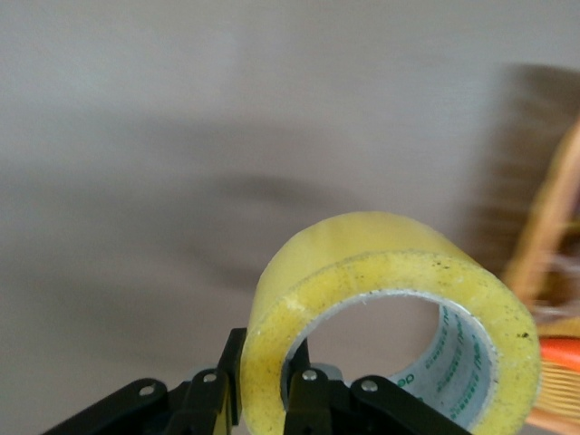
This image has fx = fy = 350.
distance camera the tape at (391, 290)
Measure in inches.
about 4.6 in
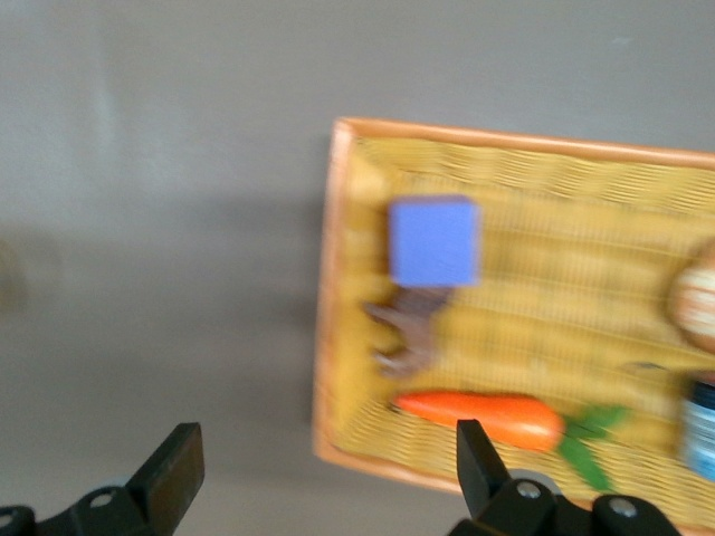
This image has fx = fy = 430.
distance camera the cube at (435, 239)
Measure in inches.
about 12.5 in
